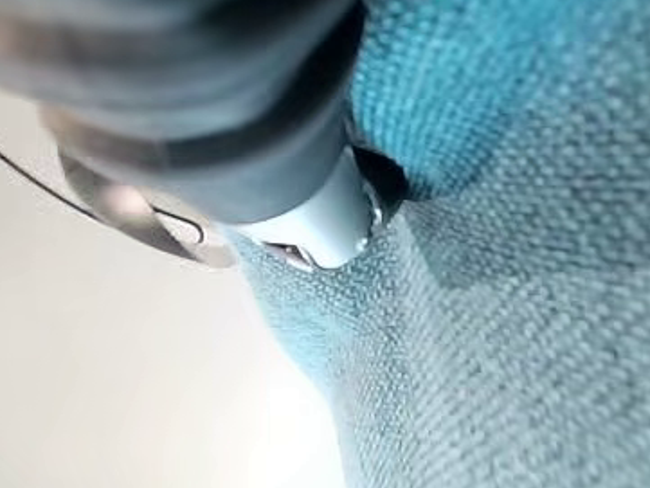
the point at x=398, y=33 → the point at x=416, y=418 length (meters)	0.084
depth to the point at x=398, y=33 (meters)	0.086
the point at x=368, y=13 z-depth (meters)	0.082
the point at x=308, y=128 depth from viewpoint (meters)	0.073
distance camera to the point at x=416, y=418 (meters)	0.129
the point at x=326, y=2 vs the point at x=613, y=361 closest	point at x=326, y=2
